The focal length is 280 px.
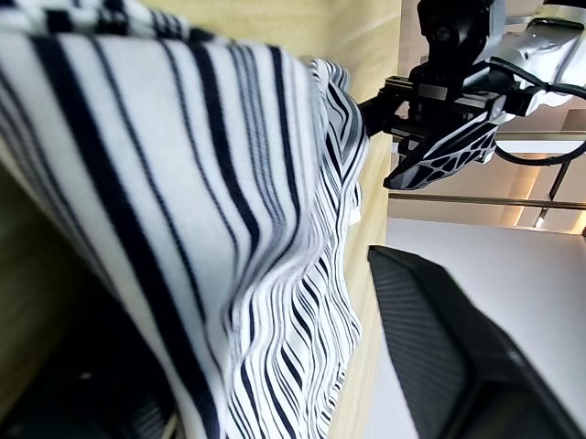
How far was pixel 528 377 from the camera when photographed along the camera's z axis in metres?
0.05

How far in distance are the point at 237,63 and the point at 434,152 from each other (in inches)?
6.29

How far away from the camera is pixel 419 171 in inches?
7.61

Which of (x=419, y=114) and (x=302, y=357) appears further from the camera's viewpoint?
(x=419, y=114)

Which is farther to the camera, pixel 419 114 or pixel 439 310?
pixel 419 114

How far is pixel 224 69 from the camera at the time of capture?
0.236 ft

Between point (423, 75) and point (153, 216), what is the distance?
0.23 m

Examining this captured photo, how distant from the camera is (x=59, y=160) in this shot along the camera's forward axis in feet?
0.17

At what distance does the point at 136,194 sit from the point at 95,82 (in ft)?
0.07

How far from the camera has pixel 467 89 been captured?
20.5cm

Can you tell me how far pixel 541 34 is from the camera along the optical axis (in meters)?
0.25

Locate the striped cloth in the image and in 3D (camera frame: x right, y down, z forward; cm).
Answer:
[184, 183], at (-2.7, -1.3, 7.0)

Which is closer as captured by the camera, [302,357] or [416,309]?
[416,309]

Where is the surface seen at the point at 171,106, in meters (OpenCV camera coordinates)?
(-0.027, -0.029, 0.063)

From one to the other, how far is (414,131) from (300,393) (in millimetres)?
208

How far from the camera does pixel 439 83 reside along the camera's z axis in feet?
0.68

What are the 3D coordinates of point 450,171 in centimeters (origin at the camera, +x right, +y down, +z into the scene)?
(11.6, -4.7, 20.4)

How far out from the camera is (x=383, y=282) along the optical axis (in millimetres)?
87
